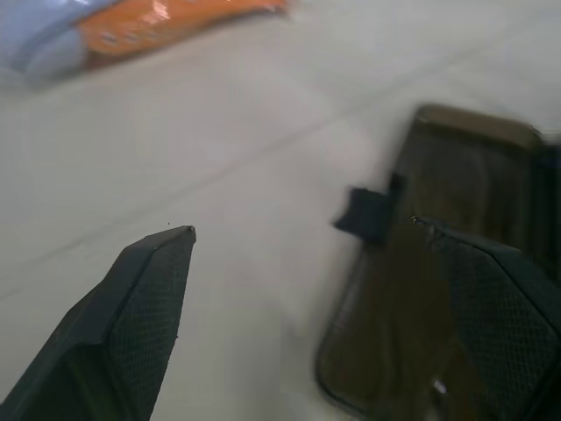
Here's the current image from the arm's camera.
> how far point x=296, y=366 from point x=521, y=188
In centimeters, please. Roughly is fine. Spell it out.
Sixteen centimetres.
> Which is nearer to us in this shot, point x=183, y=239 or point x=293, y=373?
Point x=183, y=239.
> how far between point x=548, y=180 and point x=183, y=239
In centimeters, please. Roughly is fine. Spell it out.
Twenty-one centimetres.
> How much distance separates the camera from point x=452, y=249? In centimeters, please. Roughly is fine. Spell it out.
Nine centimetres.
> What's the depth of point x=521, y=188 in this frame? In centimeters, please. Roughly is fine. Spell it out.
Nineteen centimetres.
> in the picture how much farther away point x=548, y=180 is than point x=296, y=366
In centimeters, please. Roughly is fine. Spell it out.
Five centimetres.
